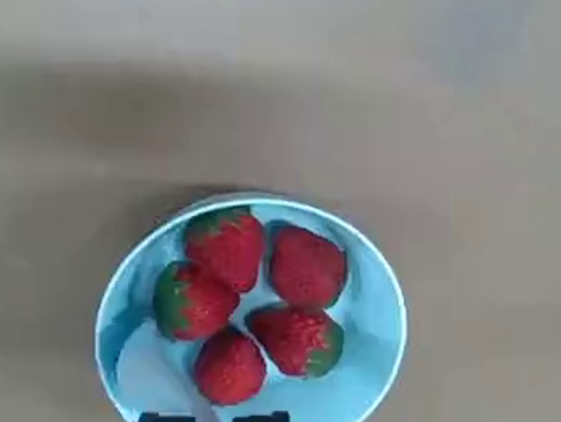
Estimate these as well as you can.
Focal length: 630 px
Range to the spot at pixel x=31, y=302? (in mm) 265 millimeters or so.
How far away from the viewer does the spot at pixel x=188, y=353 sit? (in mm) 262 millimeters.
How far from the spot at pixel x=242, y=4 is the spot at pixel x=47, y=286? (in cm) roughly 14.2 centimeters
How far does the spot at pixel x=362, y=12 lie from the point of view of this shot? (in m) About 0.256 meters.
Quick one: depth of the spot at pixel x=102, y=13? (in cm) It's 23.7 centimeters away.
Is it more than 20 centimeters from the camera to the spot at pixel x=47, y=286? Yep
